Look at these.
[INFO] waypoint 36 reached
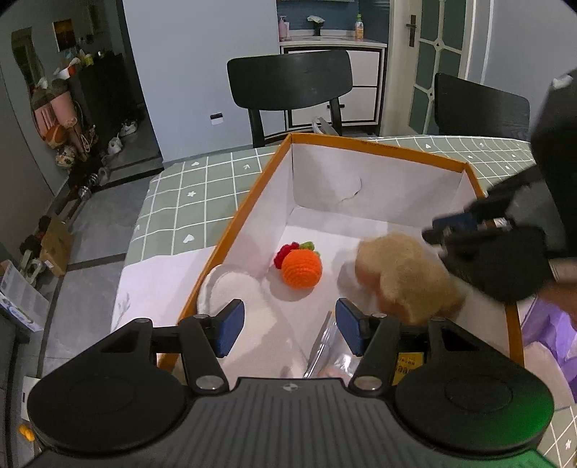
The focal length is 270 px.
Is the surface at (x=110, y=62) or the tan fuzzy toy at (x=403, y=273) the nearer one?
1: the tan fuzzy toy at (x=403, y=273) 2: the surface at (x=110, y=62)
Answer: 1
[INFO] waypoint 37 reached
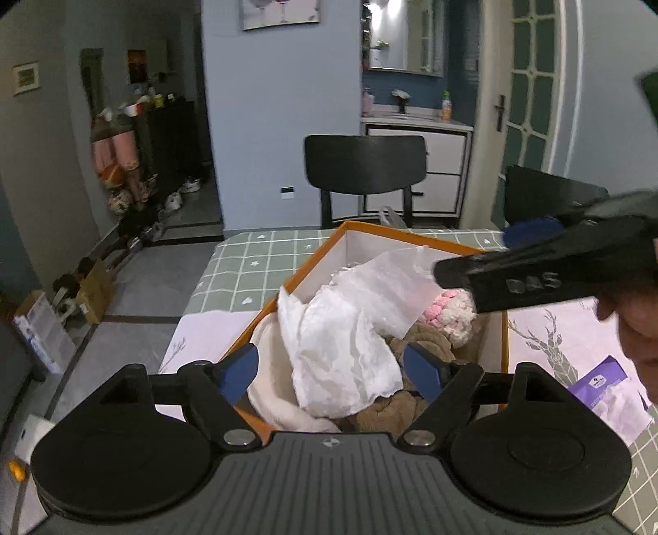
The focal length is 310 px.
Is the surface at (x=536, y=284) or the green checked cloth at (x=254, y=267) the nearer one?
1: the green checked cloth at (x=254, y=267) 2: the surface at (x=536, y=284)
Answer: 2
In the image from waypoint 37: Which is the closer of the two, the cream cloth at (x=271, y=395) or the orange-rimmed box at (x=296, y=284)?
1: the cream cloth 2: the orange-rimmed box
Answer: 1
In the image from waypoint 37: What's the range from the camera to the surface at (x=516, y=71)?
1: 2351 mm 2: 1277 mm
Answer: 2
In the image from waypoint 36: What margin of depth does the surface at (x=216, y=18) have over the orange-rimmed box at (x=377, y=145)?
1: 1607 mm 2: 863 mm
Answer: 2
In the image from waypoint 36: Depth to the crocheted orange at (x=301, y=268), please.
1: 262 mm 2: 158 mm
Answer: 1
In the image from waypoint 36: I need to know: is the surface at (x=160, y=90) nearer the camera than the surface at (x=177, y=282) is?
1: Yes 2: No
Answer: 2
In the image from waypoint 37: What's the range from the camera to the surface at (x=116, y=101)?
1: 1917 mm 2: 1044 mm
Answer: 1
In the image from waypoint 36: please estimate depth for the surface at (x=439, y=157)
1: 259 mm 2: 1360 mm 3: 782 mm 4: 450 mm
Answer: 1
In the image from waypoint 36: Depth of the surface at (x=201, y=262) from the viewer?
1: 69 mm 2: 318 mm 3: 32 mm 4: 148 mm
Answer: 2
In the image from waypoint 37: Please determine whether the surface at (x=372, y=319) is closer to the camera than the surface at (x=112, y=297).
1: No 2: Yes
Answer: 2
